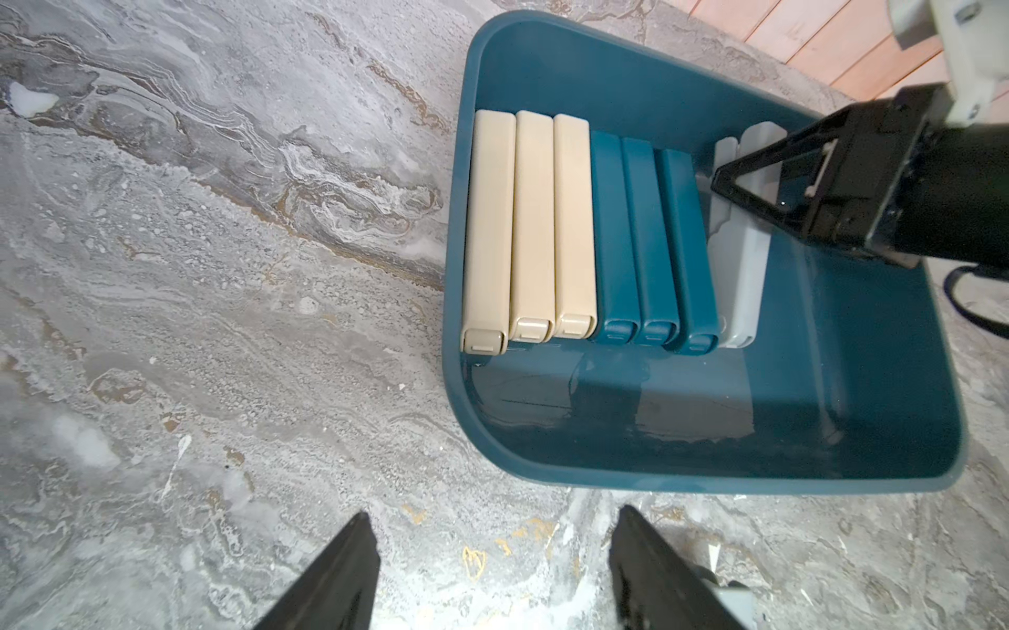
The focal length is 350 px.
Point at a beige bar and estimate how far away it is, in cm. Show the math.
Pixel: (492, 167)
Edge pixels: (483, 354), (494, 111)
Size in the image = √((494 - 483)² + (354 - 111)²) = 243 px
True size ≈ 13.9 cm
Depth = focal length · true size / size in the image = 350 · 13.9 / 243 = 20.0 cm
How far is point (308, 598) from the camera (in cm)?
6.5
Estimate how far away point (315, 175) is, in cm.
22.3
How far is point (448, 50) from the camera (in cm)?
27.3
